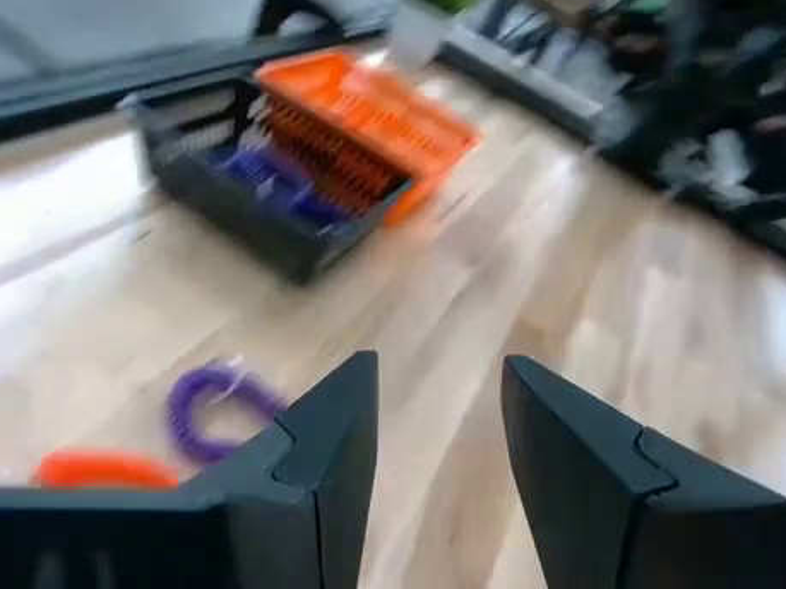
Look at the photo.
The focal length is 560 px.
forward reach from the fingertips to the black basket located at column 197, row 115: 0.29 m
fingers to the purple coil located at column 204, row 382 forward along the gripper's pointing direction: 0.14 m
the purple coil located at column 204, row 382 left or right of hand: left
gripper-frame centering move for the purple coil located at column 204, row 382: 0.10 m left and 0.08 m down
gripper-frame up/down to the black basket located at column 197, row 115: 0.04 m up
